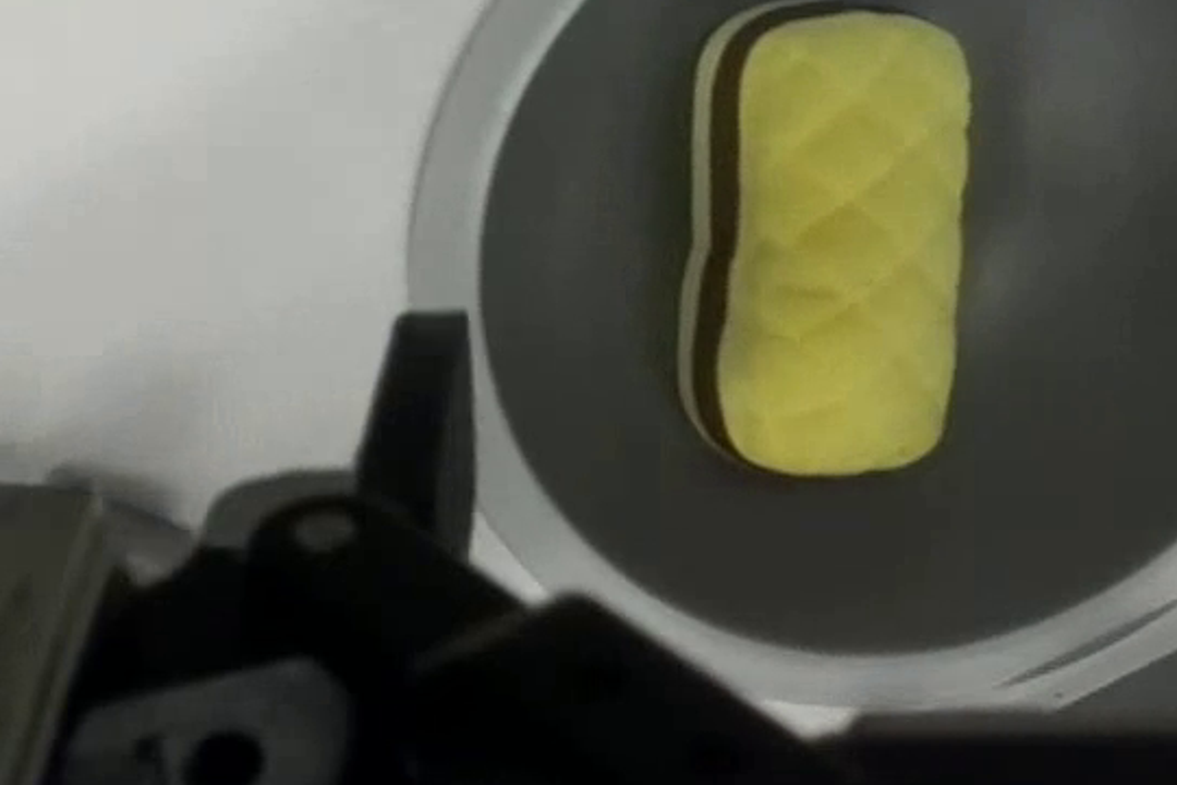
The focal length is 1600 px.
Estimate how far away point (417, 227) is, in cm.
26.1
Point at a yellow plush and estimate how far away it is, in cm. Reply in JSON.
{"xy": [833, 92], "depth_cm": 25.6}
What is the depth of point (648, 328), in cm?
28.1
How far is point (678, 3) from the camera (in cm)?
26.2
